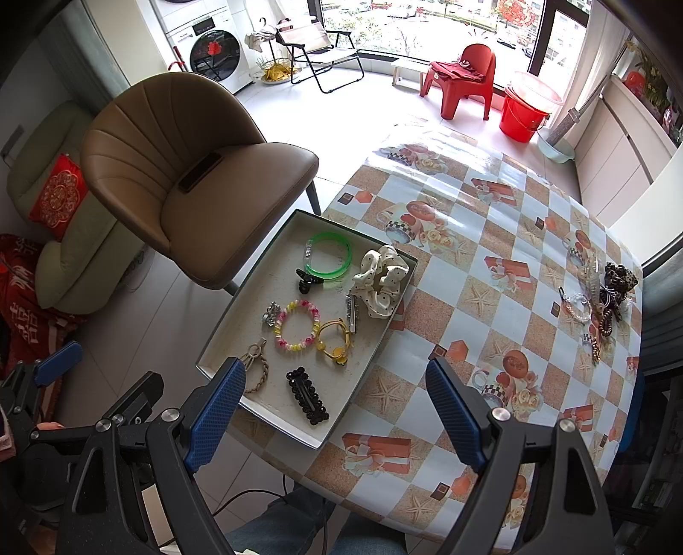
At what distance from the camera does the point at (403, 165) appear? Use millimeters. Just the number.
468
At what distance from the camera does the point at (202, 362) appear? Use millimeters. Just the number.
340
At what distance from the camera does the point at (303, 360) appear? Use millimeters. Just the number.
353
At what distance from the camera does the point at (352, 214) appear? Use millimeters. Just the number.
437
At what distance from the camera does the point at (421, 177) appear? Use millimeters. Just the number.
454
